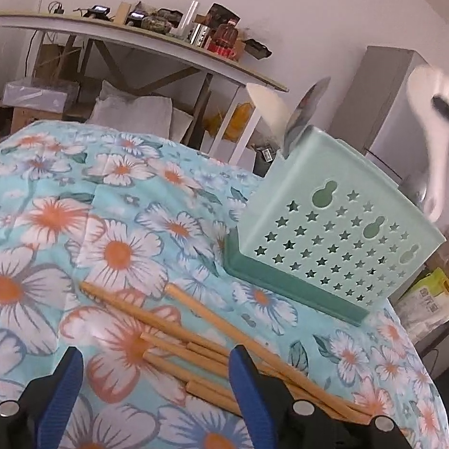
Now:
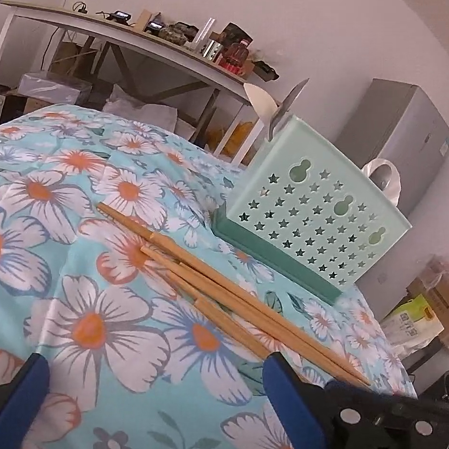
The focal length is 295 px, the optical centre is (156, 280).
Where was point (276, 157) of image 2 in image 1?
[295, 180]
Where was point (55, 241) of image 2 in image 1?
[34, 355]
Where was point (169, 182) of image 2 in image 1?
[169, 217]
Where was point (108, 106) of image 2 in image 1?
[99, 106]
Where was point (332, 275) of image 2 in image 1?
[360, 298]
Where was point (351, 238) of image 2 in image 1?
[381, 260]
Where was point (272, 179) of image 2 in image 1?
[292, 206]
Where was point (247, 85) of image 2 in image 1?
[250, 87]
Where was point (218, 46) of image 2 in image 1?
[205, 29]
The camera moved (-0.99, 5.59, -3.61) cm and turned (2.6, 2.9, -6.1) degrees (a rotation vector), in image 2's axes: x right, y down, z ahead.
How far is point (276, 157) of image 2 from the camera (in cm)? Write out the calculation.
In image 1: (295, 180)
Lens distortion: too large to triangulate
Estimated depth ≈ 22.5 cm
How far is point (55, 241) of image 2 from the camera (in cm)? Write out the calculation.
In image 1: (34, 355)
Lens distortion: too large to triangulate
Estimated depth ≈ 15.4 cm
